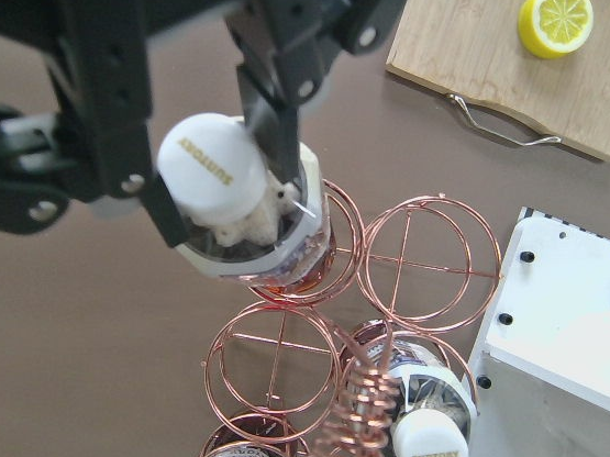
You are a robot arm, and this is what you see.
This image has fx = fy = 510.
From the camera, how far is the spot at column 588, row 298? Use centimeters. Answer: 47.8 centimeters.
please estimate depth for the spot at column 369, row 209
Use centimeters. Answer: 44.9 centimeters.
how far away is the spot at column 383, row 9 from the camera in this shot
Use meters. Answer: 0.115 meters.
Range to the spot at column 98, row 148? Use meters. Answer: 0.097 meters.
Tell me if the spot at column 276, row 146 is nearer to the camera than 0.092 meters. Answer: No.
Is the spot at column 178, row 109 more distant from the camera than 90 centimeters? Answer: No.
